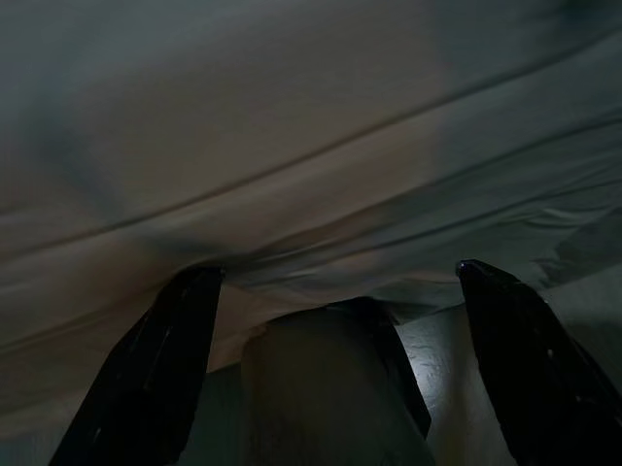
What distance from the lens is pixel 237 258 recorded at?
0.318 feet

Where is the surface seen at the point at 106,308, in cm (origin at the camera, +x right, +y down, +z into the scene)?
(-5.3, 1.9, 10.0)

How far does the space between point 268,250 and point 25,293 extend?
55 millimetres

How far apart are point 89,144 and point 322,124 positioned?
0.129ft

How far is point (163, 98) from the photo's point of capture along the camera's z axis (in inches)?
2.60

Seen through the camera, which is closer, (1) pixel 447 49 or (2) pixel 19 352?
(1) pixel 447 49

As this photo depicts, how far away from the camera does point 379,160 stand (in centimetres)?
7.8

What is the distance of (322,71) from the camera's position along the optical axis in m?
0.065

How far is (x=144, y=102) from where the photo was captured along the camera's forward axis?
65 mm

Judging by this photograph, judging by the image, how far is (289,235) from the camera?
9.3 centimetres

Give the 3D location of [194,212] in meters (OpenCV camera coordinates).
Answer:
(-0.024, -0.004, 0.079)

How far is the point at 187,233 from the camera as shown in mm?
84

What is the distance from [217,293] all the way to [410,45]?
0.234 feet

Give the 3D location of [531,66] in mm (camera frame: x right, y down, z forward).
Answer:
(38, -29, 70)

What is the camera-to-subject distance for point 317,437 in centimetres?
12.8

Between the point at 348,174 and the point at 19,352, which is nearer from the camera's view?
the point at 348,174

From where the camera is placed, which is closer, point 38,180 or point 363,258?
point 38,180

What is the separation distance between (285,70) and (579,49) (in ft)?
0.170

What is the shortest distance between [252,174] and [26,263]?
5.1 cm

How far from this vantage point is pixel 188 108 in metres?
0.068

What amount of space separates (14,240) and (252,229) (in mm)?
46
